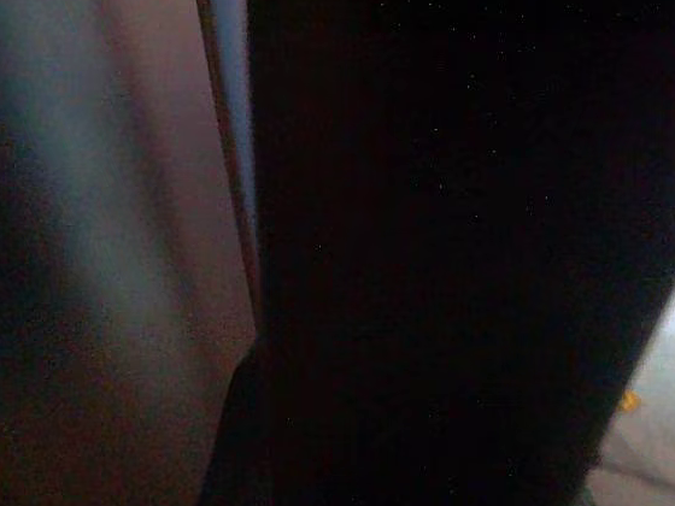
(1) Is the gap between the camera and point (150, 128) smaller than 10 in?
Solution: No
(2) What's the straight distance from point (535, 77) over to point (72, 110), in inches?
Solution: 24.7 in
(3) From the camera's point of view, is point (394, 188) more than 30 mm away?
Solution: Yes
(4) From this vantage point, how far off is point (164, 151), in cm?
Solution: 65.6 cm
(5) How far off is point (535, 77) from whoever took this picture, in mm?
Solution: 39 mm
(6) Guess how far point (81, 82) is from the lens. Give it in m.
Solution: 0.557 m
